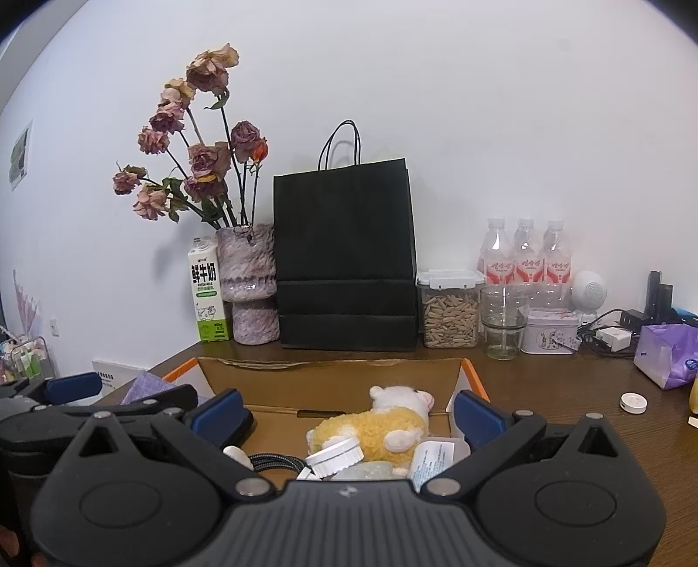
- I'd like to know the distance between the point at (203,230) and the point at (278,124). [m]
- Somewhere around 0.319 m.
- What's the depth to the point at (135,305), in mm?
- Looks like 875 mm.
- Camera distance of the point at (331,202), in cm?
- It's about 54.4 cm away.
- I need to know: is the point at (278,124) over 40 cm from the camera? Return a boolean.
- true
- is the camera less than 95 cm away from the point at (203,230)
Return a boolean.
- true
